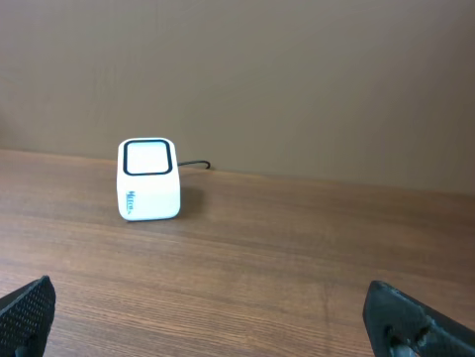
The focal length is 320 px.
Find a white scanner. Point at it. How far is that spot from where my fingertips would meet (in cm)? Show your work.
Where the fingertips would meet: at (208, 295), depth ~ 9.5 cm
White scanner: at (147, 178), depth ~ 46.0 cm
Forward = object depth - fingertip depth = 46.0 - 9.5 = 36.5 cm
Right of the fingertips ~ -8.8 cm
Down from the fingertips ~ -3.4 cm
Total distance = sqrt(forward**2 + right**2 + down**2) = sqrt(36.5**2 + (-8.8)**2 + (-3.4)**2) = 37.7 cm
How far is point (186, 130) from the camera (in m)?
0.623
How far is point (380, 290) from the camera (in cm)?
8.6
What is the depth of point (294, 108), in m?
0.569
